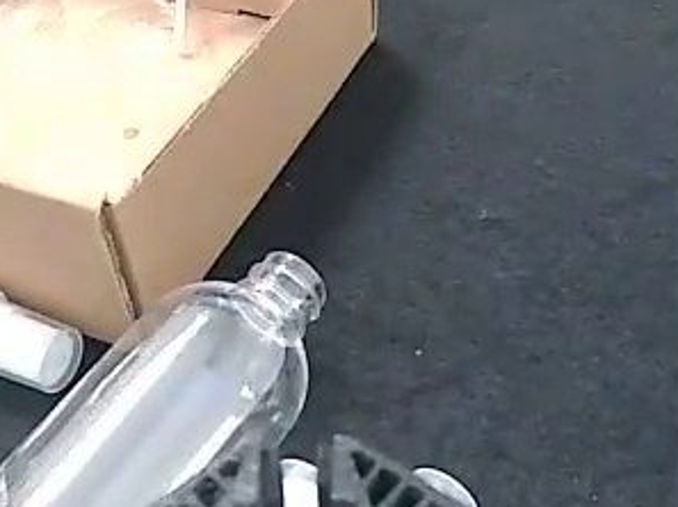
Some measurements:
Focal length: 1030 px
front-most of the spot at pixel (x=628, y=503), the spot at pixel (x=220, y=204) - the spot at pixel (x=628, y=503)
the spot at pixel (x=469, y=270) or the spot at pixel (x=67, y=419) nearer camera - the spot at pixel (x=67, y=419)
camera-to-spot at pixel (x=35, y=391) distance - 0.238 m
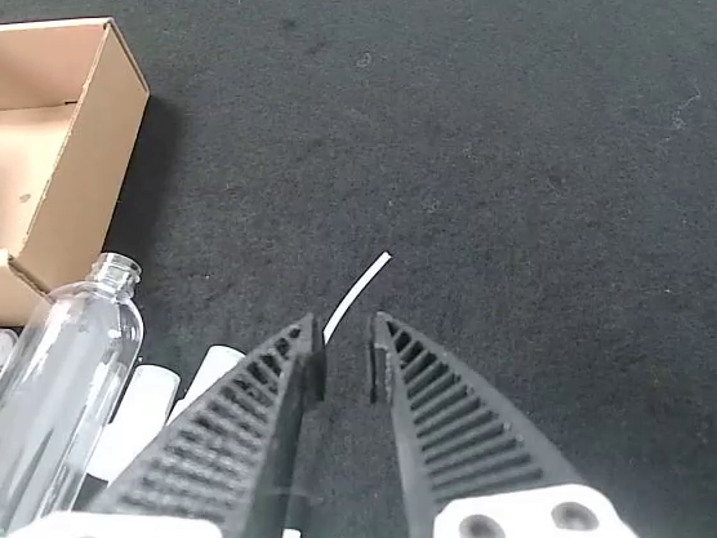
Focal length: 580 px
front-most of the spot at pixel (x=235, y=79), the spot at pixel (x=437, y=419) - the spot at pixel (x=437, y=419)
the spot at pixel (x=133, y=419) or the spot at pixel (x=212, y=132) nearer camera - the spot at pixel (x=133, y=419)
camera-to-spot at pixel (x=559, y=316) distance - 0.222 m
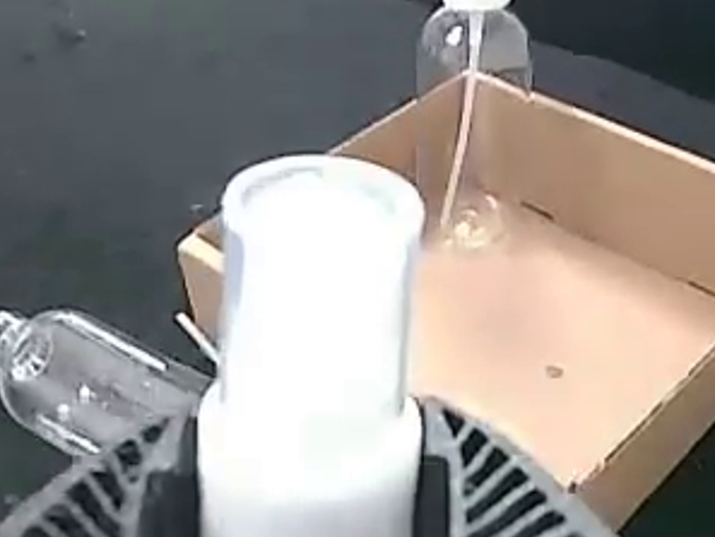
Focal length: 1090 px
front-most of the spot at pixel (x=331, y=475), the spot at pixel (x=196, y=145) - the spot at pixel (x=331, y=475)
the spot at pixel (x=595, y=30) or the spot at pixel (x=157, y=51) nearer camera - the spot at pixel (x=157, y=51)
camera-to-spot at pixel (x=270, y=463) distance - 0.113 m
